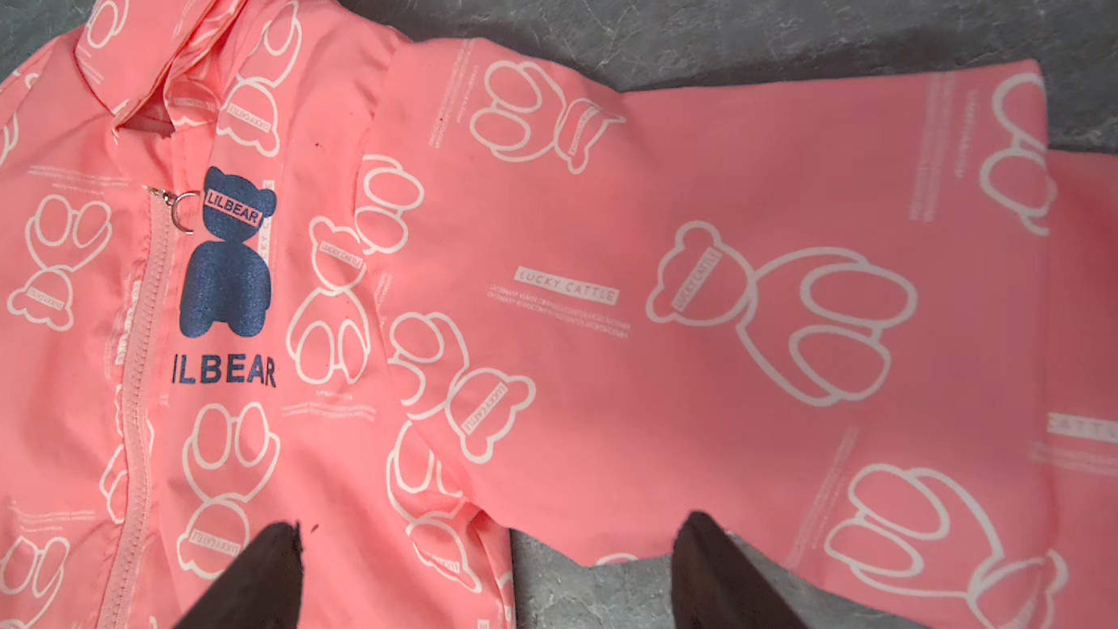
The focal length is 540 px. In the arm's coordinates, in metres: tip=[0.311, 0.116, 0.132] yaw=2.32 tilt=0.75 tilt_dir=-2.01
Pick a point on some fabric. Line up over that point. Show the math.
Fabric: at (542, 304)
Going straight down, the gripper lands at: (575, 489)
Offset right in the picture ~ -0.013 m
Offset up in the picture ~ 0.060 m
Picture right, in the arm's axes = (cos(yaw), sin(yaw)) = (cos(2.32), sin(2.32)) = (-0.681, 0.732)
Picture up, in the arm's axes = (-sin(yaw), cos(yaw)) = (-0.732, -0.681)
Move = offset right * picture right + offset up * picture up = -0.013 * (-0.681, 0.732) + 0.060 * (-0.732, -0.681) = (-0.035, -0.050) m
New position = tip + move = (0.311, 0.116) + (-0.035, -0.050) = (0.276, 0.066) m
Length of the move = sqrt((-0.035)**2 + (-0.050)**2) = 0.061 m
Lined up before the move (within 0.02 m)? 0.061 >= 0.02, so no
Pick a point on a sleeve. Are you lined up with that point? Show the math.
Sleeve: at (864, 327)
Going straight down, the gripper lands at: (575, 489)
Offset right in the picture ~ 0.085 m
Offset up in the picture ~ 0.046 m
Picture right, in the arm's axes = (cos(yaw), sin(yaw)) = (cos(2.32), sin(2.32)) = (-0.681, 0.732)
Picture up, in the arm's axes = (-sin(yaw), cos(yaw)) = (-0.732, -0.681)
Move = offset right * picture right + offset up * picture up = 0.085 * (-0.681, 0.732) + 0.046 * (-0.732, -0.681) = (-0.092, 0.031) m
New position = tip + move = (0.311, 0.116) + (-0.092, 0.031) = (0.219, 0.147) m
Length of the move = sqrt((-0.092)**2 + 0.031**2) = 0.097 m
Lined up (within 0.02 m)? 0.097 >= 0.02, so no
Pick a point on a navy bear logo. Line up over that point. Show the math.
Navy bear logo: at (225, 294)
Going straight down, the gripper lands at: (575, 489)
Offset right in the picture ~ -0.157 m
Offset up in the picture ~ 0.069 m
Picture right, in the arm's axes = (cos(yaw), sin(yaw)) = (cos(2.32), sin(2.32)) = (-0.681, 0.732)
Picture up, in the arm's axes = (-sin(yaw), cos(yaw)) = (-0.732, -0.681)
Move = offset right * picture right + offset up * picture up = -0.157 * (-0.681, 0.732) + 0.069 * (-0.732, -0.681) = (0.056, -0.162) m
New position = tip + move = (0.311, 0.116) + (0.056, -0.162) = (0.367, -0.046) m
Length of the move = sqrt(0.056**2 + (-0.162)**2) = 0.171 m
Lined up before the move (within 0.02 m)? 0.171 >= 0.02, so no
